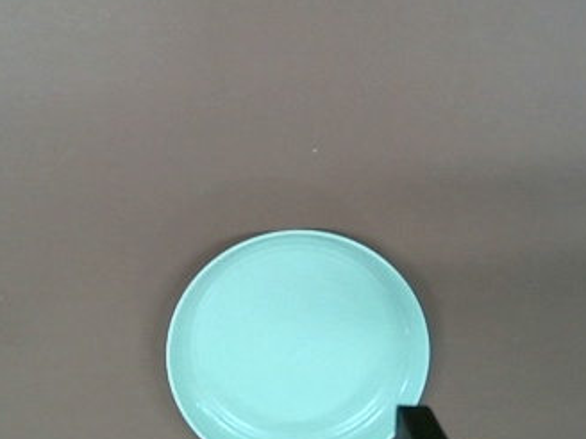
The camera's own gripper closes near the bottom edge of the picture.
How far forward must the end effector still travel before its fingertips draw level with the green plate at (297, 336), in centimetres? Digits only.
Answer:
36.5
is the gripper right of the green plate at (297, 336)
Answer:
no
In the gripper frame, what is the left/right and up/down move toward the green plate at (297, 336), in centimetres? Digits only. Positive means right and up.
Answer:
(5.6, -11.4)
